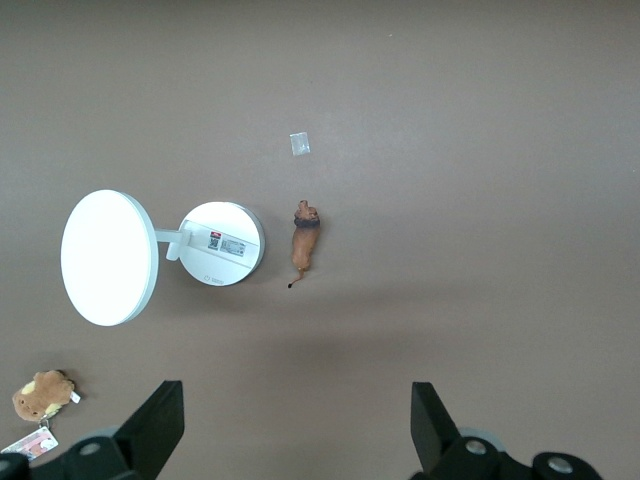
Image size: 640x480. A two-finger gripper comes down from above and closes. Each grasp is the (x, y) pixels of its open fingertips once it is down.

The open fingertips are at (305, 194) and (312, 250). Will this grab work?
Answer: No

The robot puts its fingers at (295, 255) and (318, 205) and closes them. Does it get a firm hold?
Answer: No

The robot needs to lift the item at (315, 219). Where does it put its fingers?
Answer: [[287, 233], [326, 238]]

